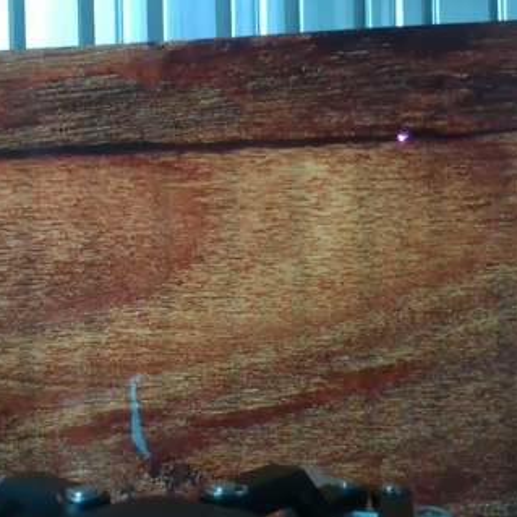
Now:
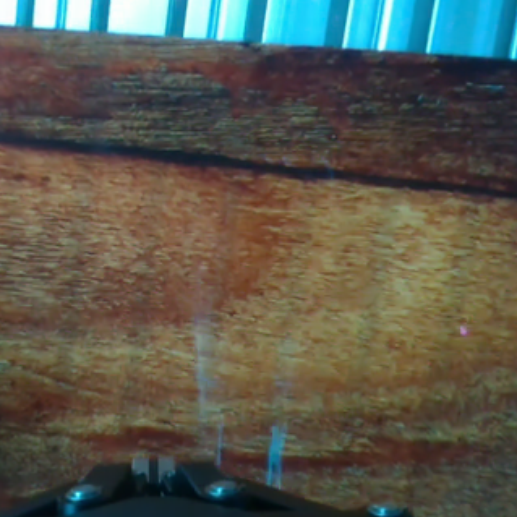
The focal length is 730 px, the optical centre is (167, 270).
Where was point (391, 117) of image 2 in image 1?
[283, 88]
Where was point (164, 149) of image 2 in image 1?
[93, 144]
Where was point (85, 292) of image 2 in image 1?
[38, 289]
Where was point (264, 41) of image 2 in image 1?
[166, 39]
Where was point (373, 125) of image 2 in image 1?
[270, 97]
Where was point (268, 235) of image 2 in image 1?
[198, 206]
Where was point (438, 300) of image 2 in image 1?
[353, 238]
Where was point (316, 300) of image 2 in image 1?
[252, 257]
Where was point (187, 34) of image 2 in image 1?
[98, 43]
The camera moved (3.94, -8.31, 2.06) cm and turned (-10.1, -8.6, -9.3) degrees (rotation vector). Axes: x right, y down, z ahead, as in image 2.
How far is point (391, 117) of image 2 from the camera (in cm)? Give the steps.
Same point in image 1: (283, 88)
Lens distortion: small
Without the rotation = (283, 88) rotated by (10.1, 8.6, 9.3) degrees = (452, -33)
Shift in y = -33 − 117 = -150 px
Pixels from centre = -33 − 270 = -303 px
Depth = (focal length × move down − pixels from centre × move ahead) ÷ shift = (730 × (-8.31) − (-303) × 2.06) ÷ (-150) = (-6066.3 − (-624.18)) ÷ (-150) = -5442.12 ÷ (-150) = 36.3 cm
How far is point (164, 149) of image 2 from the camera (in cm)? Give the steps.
Same point in image 1: (93, 144)
Lens distortion: small
Without the rotation = (93, 144) rotated by (10.1, 8.6, 9.3) degrees = (235, 5)
Shift in y = 5 − 149 = -144 px
Pixels from centre = 5 − 270 = -265 px
Depth = (focal length × move down − pixels from centre × move ahead) ÷ shift = (730 × (-8.31) − (-265) × 2.06) ÷ (-144) = (-6066.3 − (-545.9)) ÷ (-144) = -5520.4 ÷ (-144) = 38.3 cm
